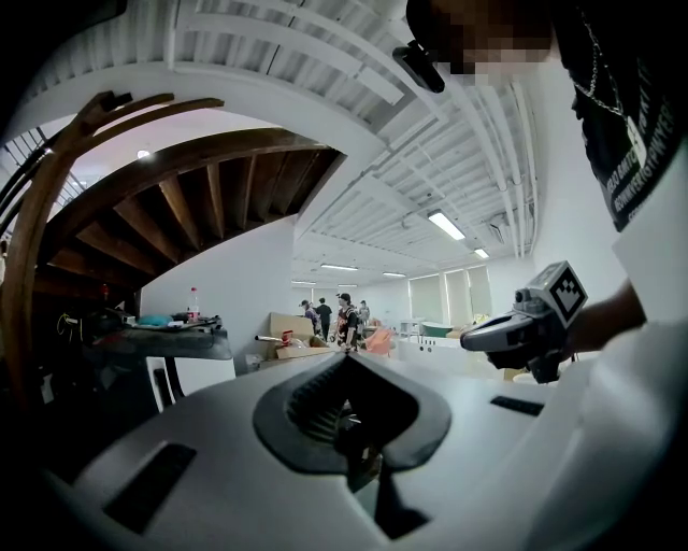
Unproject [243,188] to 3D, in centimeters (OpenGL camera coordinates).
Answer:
(-79.5, 67.8, -107.6)

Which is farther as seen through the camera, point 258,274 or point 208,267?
point 258,274

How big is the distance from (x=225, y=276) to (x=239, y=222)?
62.8 centimetres

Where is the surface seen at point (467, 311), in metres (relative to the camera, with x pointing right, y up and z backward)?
(4.504, -1.359, -5.056)

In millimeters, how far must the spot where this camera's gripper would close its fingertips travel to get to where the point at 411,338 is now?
4166

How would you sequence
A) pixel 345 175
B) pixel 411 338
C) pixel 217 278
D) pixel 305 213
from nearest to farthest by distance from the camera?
pixel 345 175, pixel 217 278, pixel 305 213, pixel 411 338

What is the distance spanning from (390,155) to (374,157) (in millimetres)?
139

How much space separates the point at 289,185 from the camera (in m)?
1.488

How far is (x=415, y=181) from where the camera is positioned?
172.6 cm

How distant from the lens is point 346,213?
8.149 feet

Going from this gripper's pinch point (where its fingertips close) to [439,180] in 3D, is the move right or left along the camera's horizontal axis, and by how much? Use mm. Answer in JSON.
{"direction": "right", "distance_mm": 1119}

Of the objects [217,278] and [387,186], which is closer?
[217,278]

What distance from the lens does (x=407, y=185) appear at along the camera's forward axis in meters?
1.818

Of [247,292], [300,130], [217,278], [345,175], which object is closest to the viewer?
[300,130]

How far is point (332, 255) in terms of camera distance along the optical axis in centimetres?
447.7

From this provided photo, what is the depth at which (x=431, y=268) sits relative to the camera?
5.850 metres

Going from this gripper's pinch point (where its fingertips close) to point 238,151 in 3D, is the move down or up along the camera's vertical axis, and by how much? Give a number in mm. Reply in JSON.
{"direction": "up", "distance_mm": 735}

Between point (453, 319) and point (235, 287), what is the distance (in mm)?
6715

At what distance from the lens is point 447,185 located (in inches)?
66.07

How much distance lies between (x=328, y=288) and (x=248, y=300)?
427.0 cm

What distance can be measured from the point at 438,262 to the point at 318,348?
5282 millimetres

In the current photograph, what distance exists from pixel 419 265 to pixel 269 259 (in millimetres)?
5027

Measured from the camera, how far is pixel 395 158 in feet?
3.691

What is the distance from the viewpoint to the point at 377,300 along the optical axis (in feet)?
24.039

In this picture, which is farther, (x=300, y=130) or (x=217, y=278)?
(x=217, y=278)

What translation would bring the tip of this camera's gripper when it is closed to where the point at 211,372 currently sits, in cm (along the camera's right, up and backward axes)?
(-56.3, -35.8, -39.3)

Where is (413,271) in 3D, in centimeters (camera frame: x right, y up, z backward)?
(277.6, 11.4, -623.0)
